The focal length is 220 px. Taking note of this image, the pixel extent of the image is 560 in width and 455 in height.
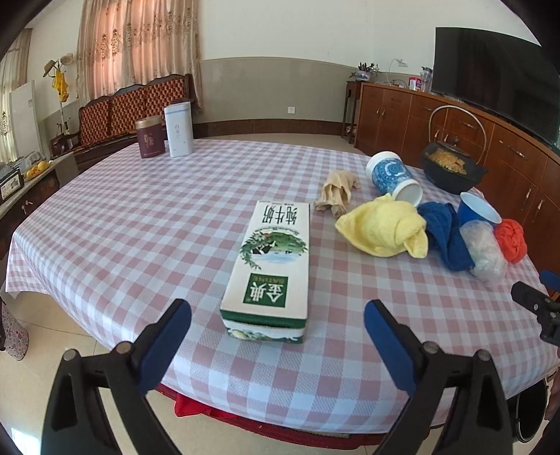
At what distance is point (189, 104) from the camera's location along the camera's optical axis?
0.43 metres

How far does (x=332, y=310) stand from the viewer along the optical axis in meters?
0.16

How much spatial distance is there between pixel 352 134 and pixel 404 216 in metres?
2.44

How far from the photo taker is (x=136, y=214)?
0.26m

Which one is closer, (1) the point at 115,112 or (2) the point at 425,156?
(2) the point at 425,156

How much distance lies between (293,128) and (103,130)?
236.8 centimetres

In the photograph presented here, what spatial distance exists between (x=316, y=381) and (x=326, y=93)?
2.84m

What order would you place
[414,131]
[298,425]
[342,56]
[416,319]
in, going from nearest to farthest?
[298,425] → [416,319] → [414,131] → [342,56]

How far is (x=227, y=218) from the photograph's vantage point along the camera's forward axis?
10.24 inches

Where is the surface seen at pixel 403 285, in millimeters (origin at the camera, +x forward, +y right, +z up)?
(181, 118, -54)

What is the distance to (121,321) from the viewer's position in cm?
13.6

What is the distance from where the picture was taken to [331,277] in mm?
190

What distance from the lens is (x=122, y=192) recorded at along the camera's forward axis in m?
0.32

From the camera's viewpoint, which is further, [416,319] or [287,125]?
[287,125]

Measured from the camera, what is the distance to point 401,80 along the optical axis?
1.58 metres

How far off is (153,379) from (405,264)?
233 millimetres

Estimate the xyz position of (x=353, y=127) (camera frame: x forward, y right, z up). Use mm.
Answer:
(2214, 827, 1137)
